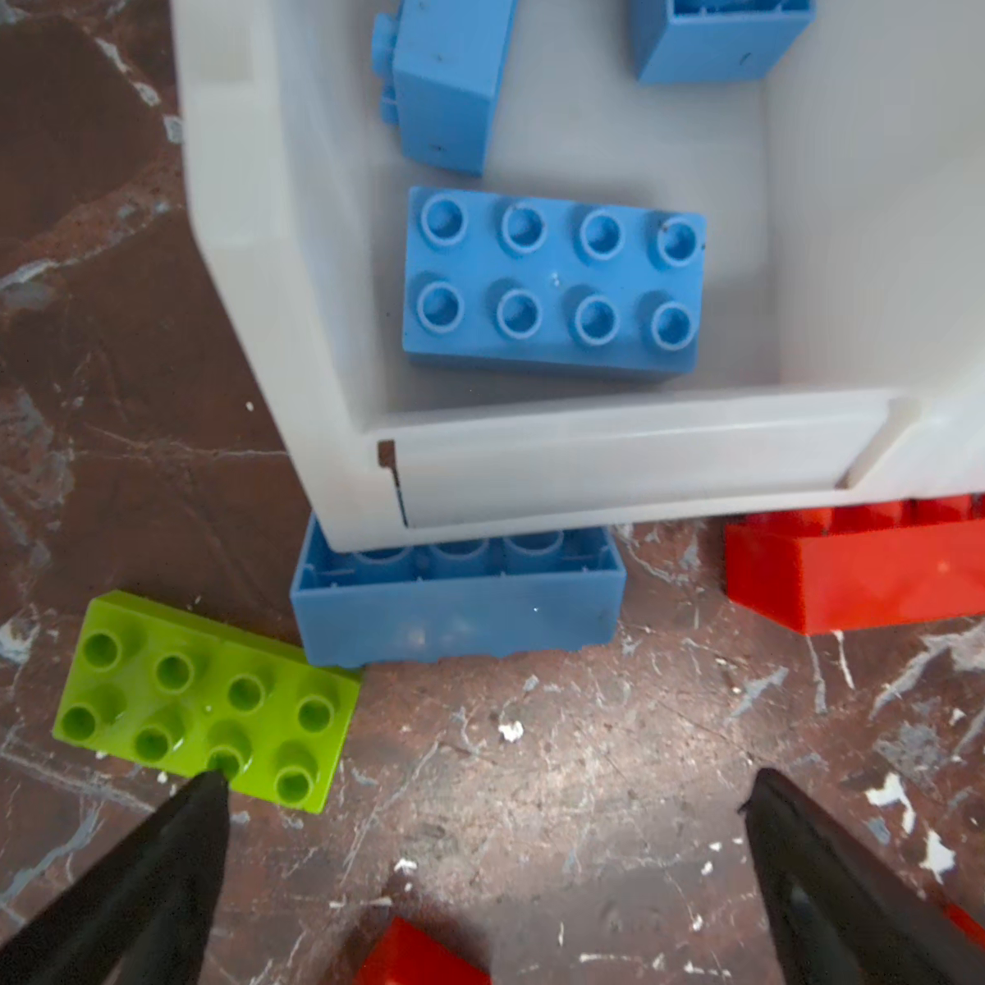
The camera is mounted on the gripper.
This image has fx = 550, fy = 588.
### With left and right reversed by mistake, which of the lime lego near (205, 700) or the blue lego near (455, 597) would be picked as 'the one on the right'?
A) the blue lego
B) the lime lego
B

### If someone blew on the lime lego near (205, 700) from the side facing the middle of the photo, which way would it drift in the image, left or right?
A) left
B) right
A

